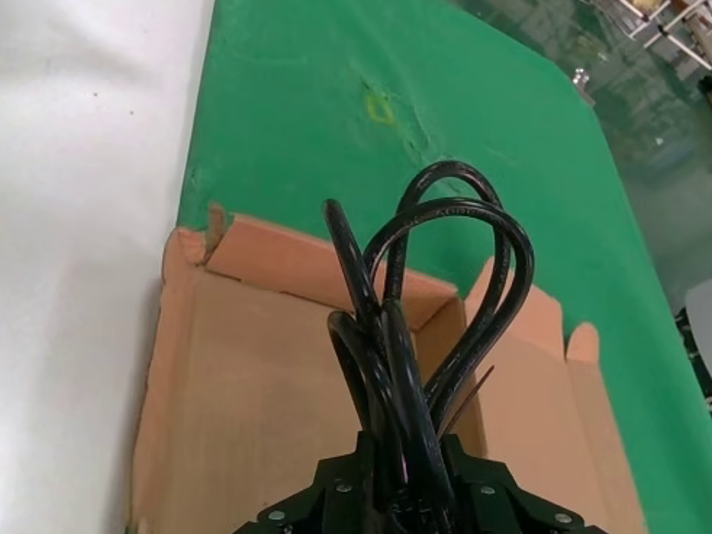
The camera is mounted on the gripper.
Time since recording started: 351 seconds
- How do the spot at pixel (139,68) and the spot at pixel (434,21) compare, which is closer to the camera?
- The spot at pixel (139,68)
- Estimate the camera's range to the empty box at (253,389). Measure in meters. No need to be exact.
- Approximately 0.35 m
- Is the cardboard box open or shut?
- The cardboard box is open.
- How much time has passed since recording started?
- 351 seconds have passed since recording started.
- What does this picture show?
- A black gripper holds a looped bundle of black cable above a cardboard box on a green surface, with a white surface to the left.
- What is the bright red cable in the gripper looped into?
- The cable in the gripper is black, not red, and it is bent into a bundle of loops.
